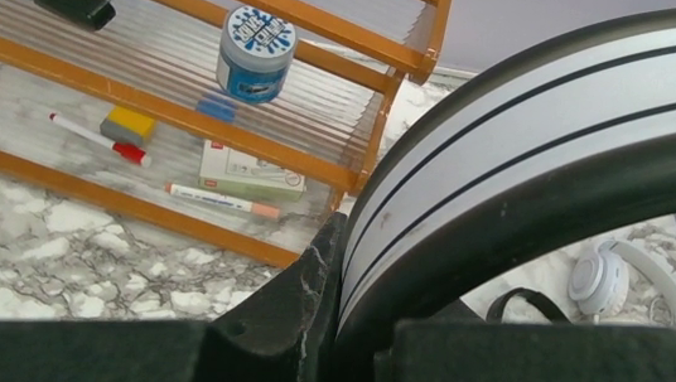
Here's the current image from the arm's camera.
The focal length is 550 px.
point [425, 91] camera depth = 79.5cm
point [54, 296] to point [425, 91] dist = 52.7cm
depth at point [444, 139] = 8.3cm
